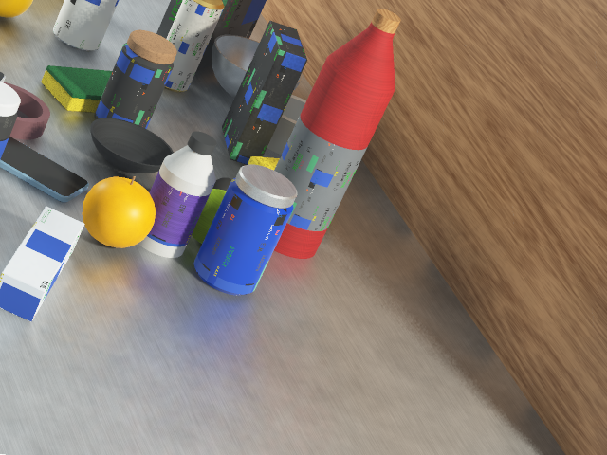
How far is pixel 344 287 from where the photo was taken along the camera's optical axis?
2414mm

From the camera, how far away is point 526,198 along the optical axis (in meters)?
2.431

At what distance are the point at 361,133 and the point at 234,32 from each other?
1.799ft

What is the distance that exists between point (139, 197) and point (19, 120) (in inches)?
9.30

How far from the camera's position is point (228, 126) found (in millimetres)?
2649

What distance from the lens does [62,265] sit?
213.2 centimetres

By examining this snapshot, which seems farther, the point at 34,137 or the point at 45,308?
the point at 34,137

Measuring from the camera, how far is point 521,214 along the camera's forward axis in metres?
2.435

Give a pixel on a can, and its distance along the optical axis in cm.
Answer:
(191, 39), 267.5 cm

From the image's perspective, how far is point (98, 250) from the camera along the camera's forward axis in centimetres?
223.7

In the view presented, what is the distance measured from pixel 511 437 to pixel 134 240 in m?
0.472

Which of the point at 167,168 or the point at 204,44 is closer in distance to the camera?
the point at 167,168

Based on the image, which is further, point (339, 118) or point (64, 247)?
point (339, 118)

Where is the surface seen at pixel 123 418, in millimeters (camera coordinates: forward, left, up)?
(1963, 173, -184)

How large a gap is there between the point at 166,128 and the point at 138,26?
315mm

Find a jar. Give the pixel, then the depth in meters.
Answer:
(137,79), 2.472 meters

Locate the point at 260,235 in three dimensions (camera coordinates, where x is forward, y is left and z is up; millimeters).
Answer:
(2239, 47, -9)

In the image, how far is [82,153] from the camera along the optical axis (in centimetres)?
243.5

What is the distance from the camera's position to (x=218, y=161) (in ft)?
8.457
